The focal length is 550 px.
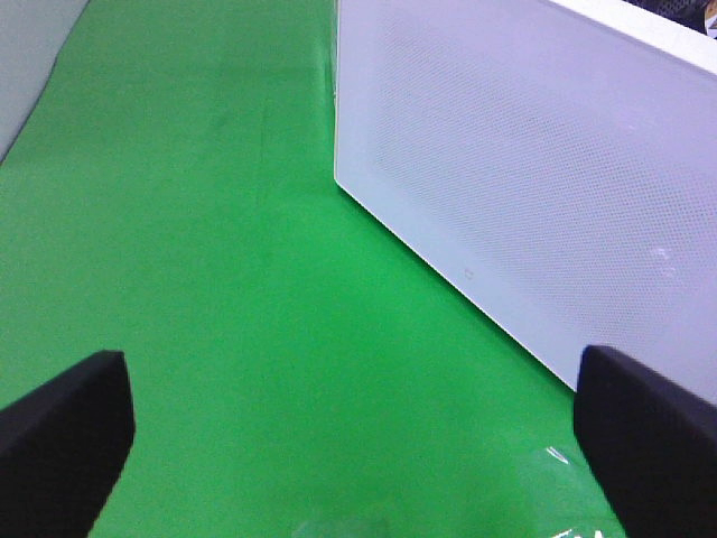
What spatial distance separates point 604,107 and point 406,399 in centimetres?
24.2

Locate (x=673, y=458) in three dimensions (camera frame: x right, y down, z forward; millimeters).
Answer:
(51, 34, 90)

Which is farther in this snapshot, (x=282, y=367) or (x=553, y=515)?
(x=282, y=367)

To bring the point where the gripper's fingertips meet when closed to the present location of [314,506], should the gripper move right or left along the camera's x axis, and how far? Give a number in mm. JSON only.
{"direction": "left", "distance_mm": 27}

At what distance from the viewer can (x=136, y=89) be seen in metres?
0.659

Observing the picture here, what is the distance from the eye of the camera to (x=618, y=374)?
105mm

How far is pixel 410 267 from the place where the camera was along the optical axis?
0.493 metres

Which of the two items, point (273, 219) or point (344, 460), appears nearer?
point (344, 460)

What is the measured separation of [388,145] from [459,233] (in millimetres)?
92

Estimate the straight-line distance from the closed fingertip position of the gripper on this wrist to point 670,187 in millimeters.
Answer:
223

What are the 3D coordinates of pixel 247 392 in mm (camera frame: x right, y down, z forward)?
(-81, 109, 408)

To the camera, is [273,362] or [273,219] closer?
[273,362]

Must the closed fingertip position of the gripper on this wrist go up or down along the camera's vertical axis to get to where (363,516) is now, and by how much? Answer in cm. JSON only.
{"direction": "down", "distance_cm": 14.2}

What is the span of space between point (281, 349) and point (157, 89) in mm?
392

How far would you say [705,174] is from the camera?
0.838 feet

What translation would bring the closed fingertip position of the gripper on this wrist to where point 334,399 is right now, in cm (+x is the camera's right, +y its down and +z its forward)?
(-1.6, 8.2, 28.7)

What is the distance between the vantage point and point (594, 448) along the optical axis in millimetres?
115

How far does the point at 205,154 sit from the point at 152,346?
232 millimetres

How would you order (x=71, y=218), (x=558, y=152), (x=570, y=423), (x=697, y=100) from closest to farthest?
(x=697, y=100) < (x=558, y=152) < (x=570, y=423) < (x=71, y=218)

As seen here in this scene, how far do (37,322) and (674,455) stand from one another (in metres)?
0.464

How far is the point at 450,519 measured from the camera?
1.169 feet

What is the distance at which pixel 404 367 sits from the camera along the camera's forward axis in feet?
1.402

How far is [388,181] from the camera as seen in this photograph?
47.0cm

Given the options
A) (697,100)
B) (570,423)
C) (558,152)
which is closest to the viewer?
(697,100)

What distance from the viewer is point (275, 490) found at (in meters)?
0.365

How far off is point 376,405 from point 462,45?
25.3cm

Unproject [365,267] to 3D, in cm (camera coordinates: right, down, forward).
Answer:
(0.8, 2.0, 49.1)
